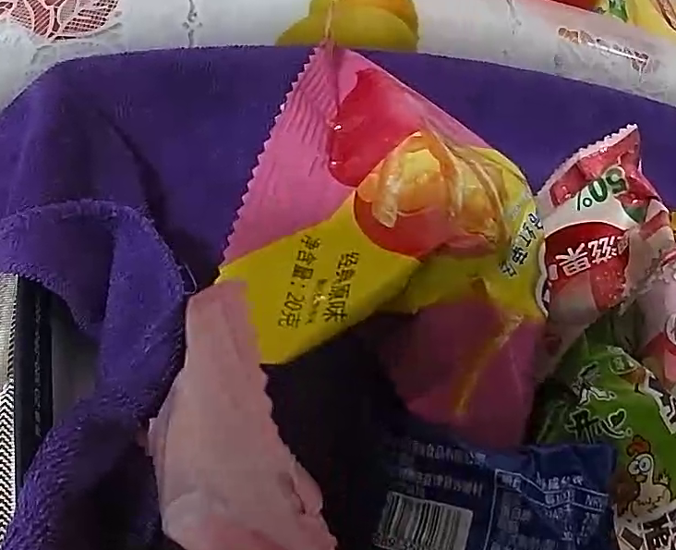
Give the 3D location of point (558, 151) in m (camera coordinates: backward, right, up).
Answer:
(-0.228, 0.095, 0.056)

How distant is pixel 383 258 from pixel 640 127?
0.207 meters

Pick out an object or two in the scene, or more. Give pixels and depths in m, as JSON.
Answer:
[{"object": "large pink-and-yellow bag", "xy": [370, 222], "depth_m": 0.105}, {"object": "purple towel", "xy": [75, 177], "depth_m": 0.137}, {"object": "green chicken-print packet", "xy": [675, 527], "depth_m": 0.094}, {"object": "dark blue packet", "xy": [491, 527], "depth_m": 0.087}, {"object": "pale pink packet", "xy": [250, 472], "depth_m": 0.069}, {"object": "rolled fruit-print sheet", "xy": [184, 9], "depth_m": 0.170}]

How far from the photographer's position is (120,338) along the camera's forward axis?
0.121 meters

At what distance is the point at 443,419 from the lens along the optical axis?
10.0 cm

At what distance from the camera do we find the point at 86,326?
0.399 feet

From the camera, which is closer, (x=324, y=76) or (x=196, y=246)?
(x=324, y=76)

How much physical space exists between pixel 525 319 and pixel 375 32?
5.07 inches

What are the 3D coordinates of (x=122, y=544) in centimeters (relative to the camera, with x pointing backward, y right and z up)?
(-9.6, -4.2, -5.2)

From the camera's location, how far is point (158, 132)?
0.578 feet

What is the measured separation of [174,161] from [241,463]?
131 mm

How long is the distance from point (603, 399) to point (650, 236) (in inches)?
2.14

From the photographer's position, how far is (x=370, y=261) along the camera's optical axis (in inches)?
3.99

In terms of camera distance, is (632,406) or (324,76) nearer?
(632,406)

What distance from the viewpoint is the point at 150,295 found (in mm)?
129

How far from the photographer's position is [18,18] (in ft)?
0.499

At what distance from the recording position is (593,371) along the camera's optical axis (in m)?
0.109
